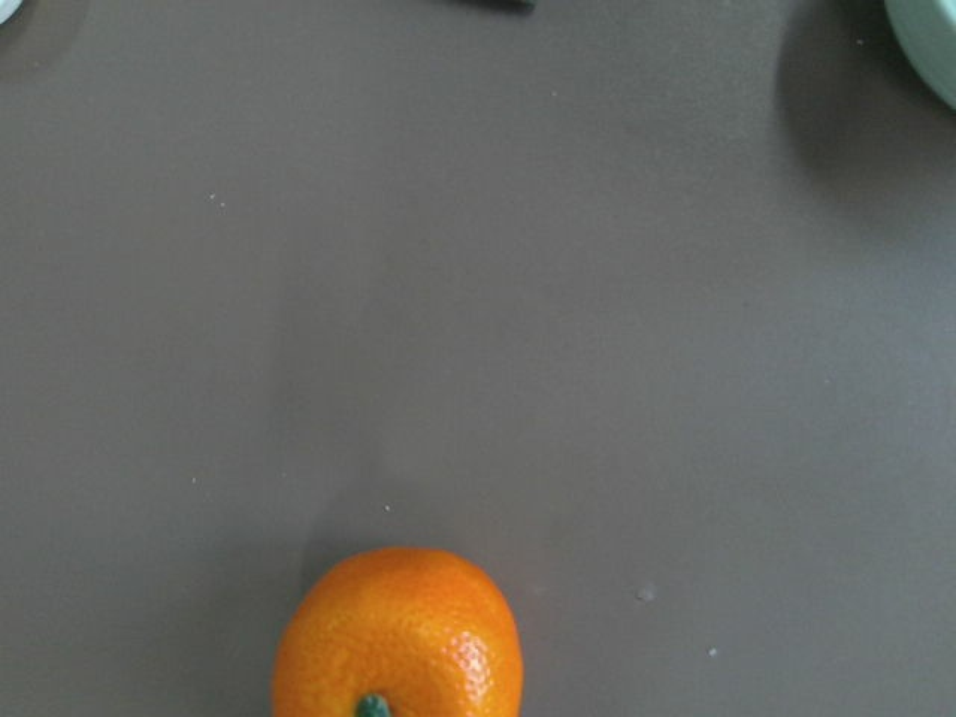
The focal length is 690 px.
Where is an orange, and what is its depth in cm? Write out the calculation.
Position in the image: (407, 634)
Edge pixels: (286, 631), (516, 631)
Apparent span = 516 - 286 = 230 px
True span ≈ 6.6 cm
Distance from the camera = focal length · true span / apparent span = 690 · 6.6 / 230 = 19.8 cm
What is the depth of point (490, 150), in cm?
24.2
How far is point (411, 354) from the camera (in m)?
0.241
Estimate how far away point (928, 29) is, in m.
0.206
